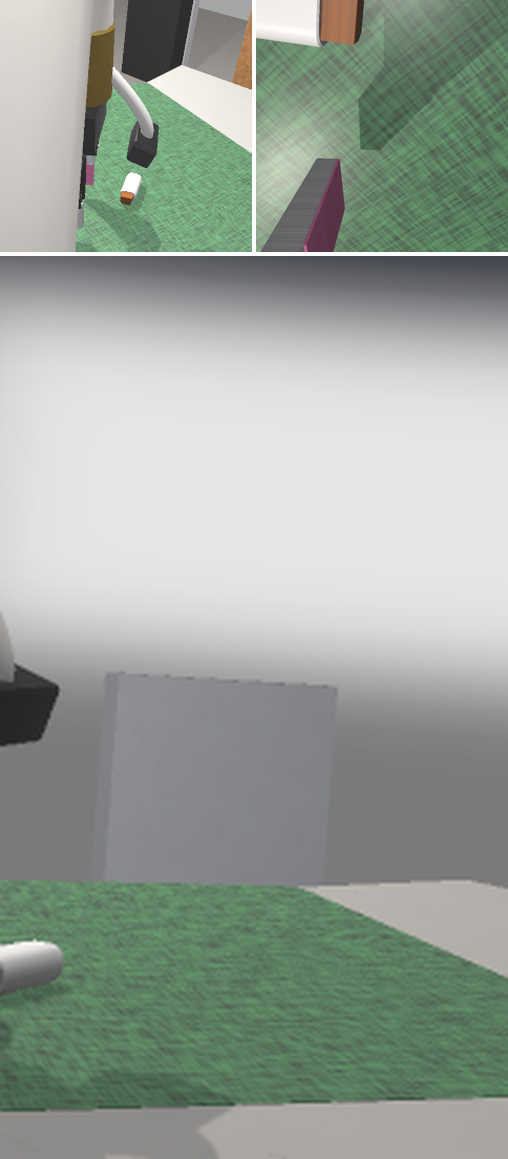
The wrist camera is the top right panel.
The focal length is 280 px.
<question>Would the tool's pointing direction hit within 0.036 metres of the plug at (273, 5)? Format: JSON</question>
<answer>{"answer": false}</answer>
